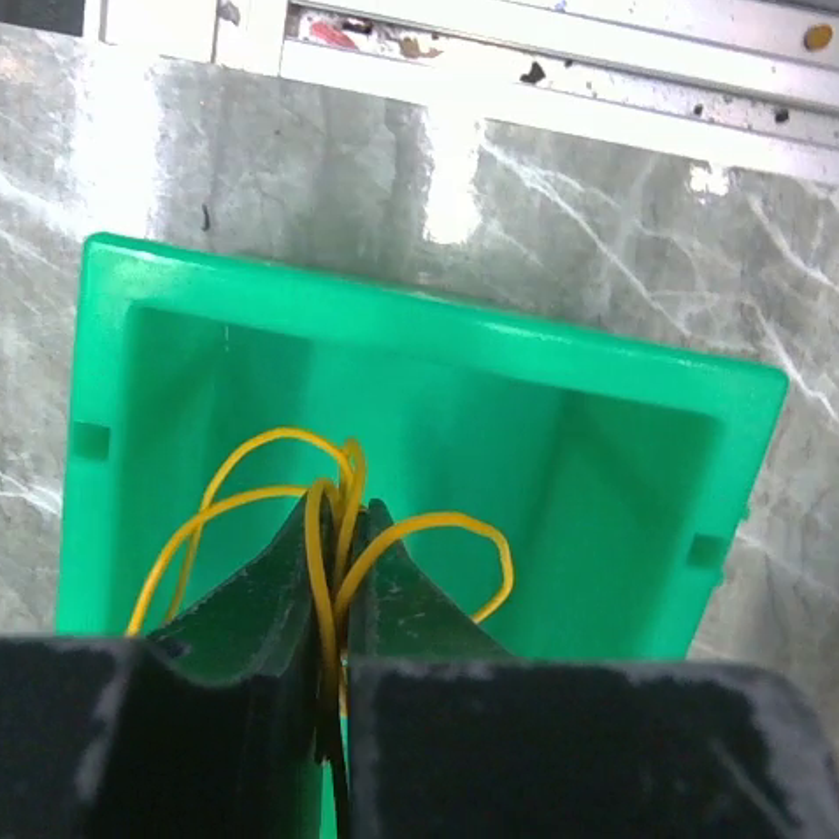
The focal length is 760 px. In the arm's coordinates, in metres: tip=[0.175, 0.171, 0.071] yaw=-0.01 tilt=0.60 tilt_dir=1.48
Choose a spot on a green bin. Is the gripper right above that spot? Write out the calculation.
Green bin: at (576, 434)
Spot straight below the gripper: (347, 421)
Error right in the image ~ 0.058 m
Error up in the image ~ 0.003 m
Image right, in the arm's axes = (cos(yaw), sin(yaw)) = (cos(-0.01), sin(-0.01)) = (1.000, -0.010)
Image up, in the arm's axes = (-sin(yaw), cos(yaw)) = (0.010, 1.000)
Move = error right * image right + error up * image up = 0.058 * (1.000, -0.010) + 0.003 * (0.010, 1.000) = (0.058, 0.002) m
Target = tip + move = (0.175, 0.171) + (0.058, 0.002) = (0.233, 0.173) m
Distance to move = sqrt(0.058**2 + 0.002**2) = 0.058 m
Lined up (within 0.02 m)? 0.058 >= 0.02, so no
